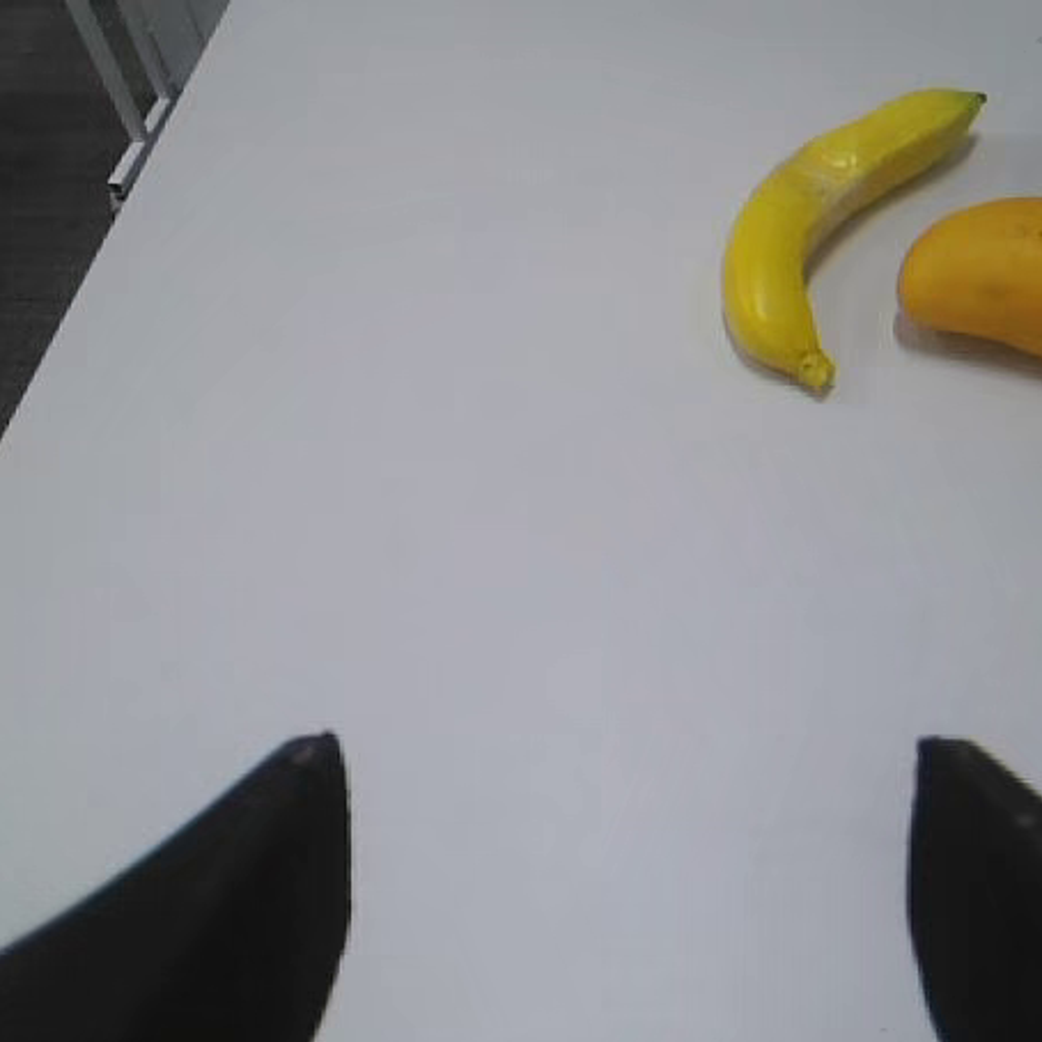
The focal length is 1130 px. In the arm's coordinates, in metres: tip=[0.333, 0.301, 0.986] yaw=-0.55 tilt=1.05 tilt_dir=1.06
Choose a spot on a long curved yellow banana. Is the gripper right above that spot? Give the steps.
Long curved yellow banana: at (843, 170)
Where the gripper would land: below the picture
Gap right in the picture: about 0.083 m
Gap up in the picture: about 0.360 m
Picture right, in the arm's axes = (cos(yaw), sin(yaw)) = (cos(-0.55), sin(-0.55)) = (0.853, -0.523)
Picture up, in the arm's axes = (-sin(yaw), cos(yaw)) = (0.523, 0.853)
Move = gap right * picture right + gap up * picture up = 0.083 * (0.853, -0.523) + 0.360 * (0.523, 0.853) = (0.259, 0.264) m
Goal = tip + move = (0.333, 0.301) + (0.259, 0.264) = (0.592, 0.565) m
Distance to move = sqrt(0.259^2 + 0.264^2) = 0.370 m
Lined up (within 0.02 m)? 0.370 >= 0.02, so no
